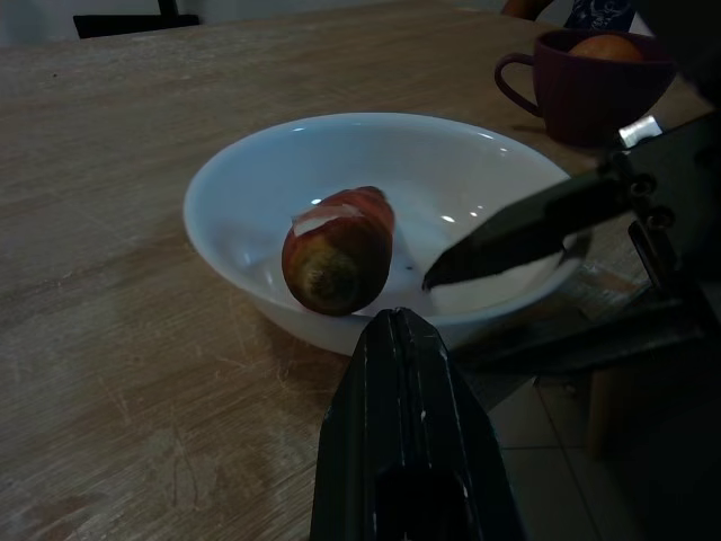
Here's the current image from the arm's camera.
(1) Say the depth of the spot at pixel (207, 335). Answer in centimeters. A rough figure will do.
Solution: ~18 centimeters
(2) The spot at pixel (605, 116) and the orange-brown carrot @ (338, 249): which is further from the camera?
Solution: The spot at pixel (605, 116)
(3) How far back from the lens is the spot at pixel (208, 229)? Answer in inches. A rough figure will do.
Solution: ~7 inches
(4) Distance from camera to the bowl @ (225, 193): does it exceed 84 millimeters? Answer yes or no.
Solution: Yes
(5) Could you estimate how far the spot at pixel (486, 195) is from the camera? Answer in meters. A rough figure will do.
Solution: ~0.22 meters
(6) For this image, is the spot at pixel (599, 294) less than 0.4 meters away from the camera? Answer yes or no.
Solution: Yes
